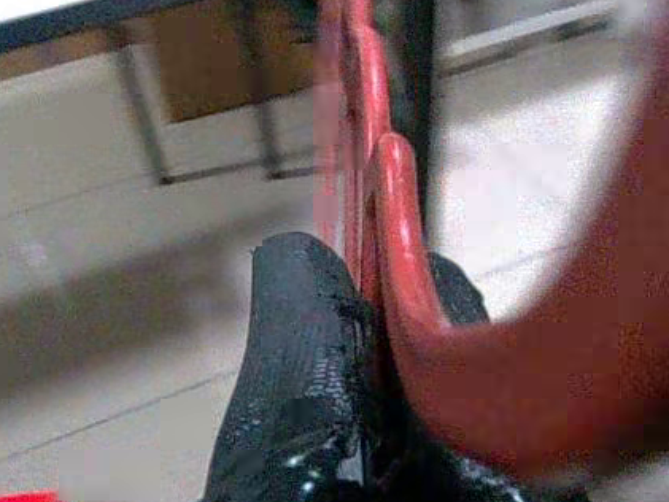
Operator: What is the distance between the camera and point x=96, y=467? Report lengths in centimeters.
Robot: 89.6 centimeters.
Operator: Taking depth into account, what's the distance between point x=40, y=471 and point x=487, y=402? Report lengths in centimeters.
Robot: Just about 98.6 centimeters.
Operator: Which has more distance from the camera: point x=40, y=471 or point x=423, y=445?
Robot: Point x=40, y=471, I'd say.
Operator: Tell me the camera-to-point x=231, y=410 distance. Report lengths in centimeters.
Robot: The camera is 6.5 centimeters from point x=231, y=410.
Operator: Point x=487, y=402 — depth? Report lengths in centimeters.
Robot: 5.6 centimeters, roughly.
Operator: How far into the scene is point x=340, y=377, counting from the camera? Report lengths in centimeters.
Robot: Its depth is about 6.4 centimeters.
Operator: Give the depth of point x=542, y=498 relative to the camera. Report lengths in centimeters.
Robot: I'd estimate 6.3 centimeters.
